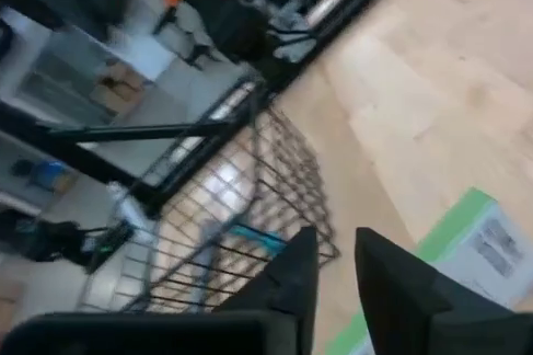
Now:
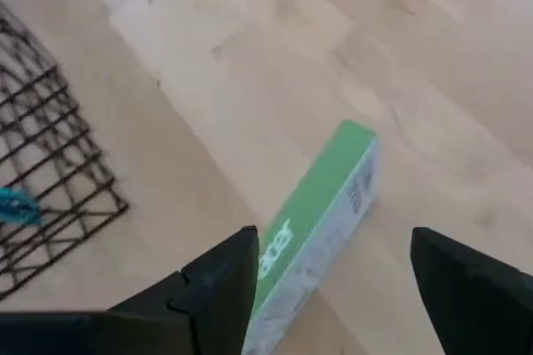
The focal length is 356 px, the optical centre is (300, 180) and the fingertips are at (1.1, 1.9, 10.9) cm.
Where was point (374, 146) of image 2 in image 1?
[496, 212]
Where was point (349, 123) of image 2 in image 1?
[474, 189]
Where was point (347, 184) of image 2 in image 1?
[469, 239]
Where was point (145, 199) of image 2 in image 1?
[349, 250]
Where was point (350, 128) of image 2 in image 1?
[474, 193]
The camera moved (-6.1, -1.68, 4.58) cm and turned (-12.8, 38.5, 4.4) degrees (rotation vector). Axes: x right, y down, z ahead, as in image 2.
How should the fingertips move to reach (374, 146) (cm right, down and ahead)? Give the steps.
In image 1: (496, 212)
Lens distortion: small
With the camera's turn undone = (496, 212) rotated by (12.8, -38.5, -4.4) degrees = (238, 125)
Parallax in x = 238 - 374 = -136 px
Pixels from centre = 238 - 300 = -62 px
Depth = (focal length * move right - pixels from centre * move ahead) / parallax = (356 * (-6.1) - (-62) * 4.58) / (-136) = (-2171.6 - (-283.96)) / (-136) = -1887.64 / (-136) = 13.9 cm
Right of the camera = (x - centre x) * depth / focal length = (374 - 300) * 13.9 / 356 = 2.9 cm
Down from the camera = (y - centre y) * depth / focal length = (146 - 180) * 13.9 / 356 = -1.3 cm
From the fingertips = (right, down, depth) - fingertips = (2.9, -1.3, 13.9) - (1.1, 1.9, 10.9) = (1.8, -3.2, 3.0) cm
Would the fingertips close on that exact spot? no
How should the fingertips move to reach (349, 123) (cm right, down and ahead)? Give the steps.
In image 1: (474, 189)
Lens distortion: small
With the camera's turn undone = (474, 189) rotated by (12.8, -38.5, -4.4) degrees = (219, 105)
Parallax in x = 219 - 349 = -130 px
Pixels from centre = 219 - 300 = -81 px
Depth = (focal length * move right - pixels from centre * move ahead) / parallax = (356 * (-6.1) - (-81) * 4.58) / (-130) = (-2171.6 - (-370.98)) / (-130) = -1800.62 / (-130) = 13.9 cm
Right of the camera = (x - centre x) * depth / focal length = (349 - 300) * 13.9 / 356 = 1.9 cm
Down from the camera = (y - centre y) * depth / focal length = (123 - 180) * 13.9 / 356 = -2.2 cm
From the fingertips = (right, down, depth) - fingertips = (1.9, -2.2, 13.9) - (1.1, 1.9, 10.9) = (0.8, -4.1, 3.0) cm
Would the fingertips close on that exact spot? no
